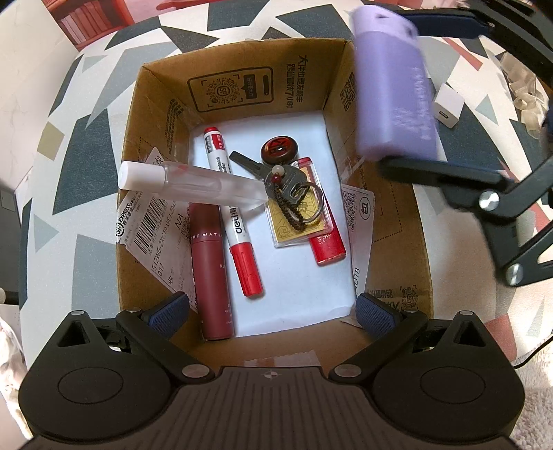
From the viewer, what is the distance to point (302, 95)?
209mm

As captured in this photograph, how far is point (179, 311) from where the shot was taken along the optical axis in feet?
0.406

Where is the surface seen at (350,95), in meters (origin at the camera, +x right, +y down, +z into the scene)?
(0.060, -0.102, 0.167)

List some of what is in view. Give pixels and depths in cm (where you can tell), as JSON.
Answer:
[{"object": "red tube", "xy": [327, 239], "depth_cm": 20.0}, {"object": "white plug", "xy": [448, 107], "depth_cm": 21.6}, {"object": "clear card holder", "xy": [283, 232]}, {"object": "clear tube", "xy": [194, 183]}, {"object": "maroon tube", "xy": [211, 270], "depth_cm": 19.2}, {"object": "lilac case", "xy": [394, 93]}]

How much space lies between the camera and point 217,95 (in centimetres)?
19.6

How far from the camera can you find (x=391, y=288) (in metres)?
0.145

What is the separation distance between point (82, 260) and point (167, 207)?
138mm

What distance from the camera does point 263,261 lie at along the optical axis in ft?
0.670

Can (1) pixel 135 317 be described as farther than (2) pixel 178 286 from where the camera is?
No

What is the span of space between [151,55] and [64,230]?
0.894 feet

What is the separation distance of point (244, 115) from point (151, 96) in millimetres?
96

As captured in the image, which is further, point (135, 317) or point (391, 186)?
point (391, 186)

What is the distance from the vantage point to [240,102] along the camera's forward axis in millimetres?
210

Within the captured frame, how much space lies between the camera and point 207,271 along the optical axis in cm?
19.1

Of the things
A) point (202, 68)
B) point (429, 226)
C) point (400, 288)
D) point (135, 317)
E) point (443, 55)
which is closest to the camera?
point (135, 317)

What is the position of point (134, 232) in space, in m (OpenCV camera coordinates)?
(-0.080, 0.002, 0.132)

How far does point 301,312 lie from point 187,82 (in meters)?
0.212

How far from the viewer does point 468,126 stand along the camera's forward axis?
22.3 cm
